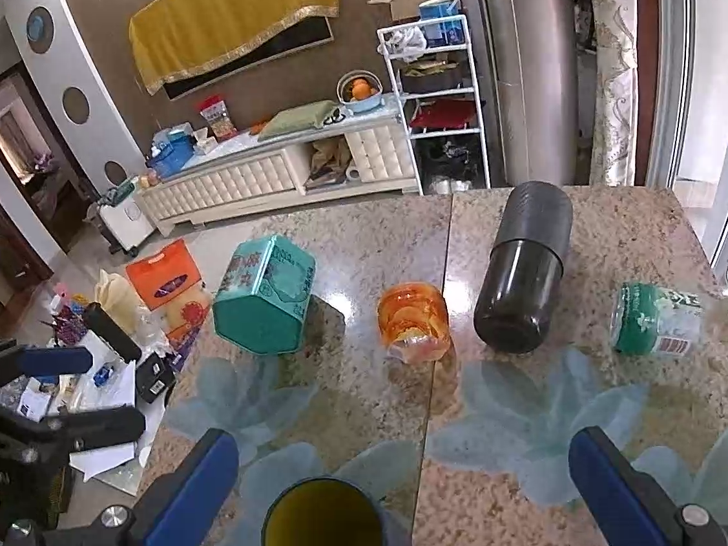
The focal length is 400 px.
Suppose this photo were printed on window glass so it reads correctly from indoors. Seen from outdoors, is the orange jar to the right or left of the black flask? right
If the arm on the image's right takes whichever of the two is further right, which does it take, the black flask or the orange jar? the black flask
